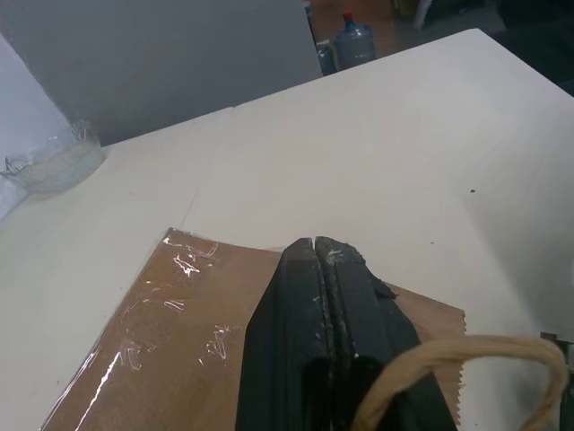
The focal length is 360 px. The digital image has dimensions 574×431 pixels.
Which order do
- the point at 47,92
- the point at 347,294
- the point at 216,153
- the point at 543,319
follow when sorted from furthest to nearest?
the point at 47,92, the point at 216,153, the point at 543,319, the point at 347,294

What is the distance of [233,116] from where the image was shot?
1.891 feet

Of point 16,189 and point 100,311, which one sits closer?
point 100,311

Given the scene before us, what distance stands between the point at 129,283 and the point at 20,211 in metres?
0.400

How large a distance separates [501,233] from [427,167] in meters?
0.096

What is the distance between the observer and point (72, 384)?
26.1 cm

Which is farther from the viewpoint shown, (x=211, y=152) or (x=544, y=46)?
(x=544, y=46)

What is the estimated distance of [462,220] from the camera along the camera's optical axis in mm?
253

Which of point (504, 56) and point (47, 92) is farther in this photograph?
point (47, 92)

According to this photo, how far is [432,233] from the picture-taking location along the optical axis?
253mm

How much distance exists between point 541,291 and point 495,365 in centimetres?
5.4

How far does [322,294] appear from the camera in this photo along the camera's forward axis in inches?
2.68

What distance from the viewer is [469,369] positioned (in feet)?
0.587

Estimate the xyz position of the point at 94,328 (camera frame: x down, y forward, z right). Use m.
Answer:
(0.093, 0.301, -0.167)

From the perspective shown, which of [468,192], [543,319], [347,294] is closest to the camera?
[347,294]

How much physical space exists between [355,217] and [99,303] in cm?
24.5

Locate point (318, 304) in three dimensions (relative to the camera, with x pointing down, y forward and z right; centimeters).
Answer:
(1.6, 6.6, 0.5)

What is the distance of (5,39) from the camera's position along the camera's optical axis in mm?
641

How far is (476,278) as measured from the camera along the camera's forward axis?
0.704ft

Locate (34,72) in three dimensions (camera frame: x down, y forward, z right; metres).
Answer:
(-0.285, 0.677, -0.493)

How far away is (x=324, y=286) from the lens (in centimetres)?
7.0

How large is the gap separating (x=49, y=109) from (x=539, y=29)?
112.8 cm

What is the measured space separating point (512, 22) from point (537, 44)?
0.109 m
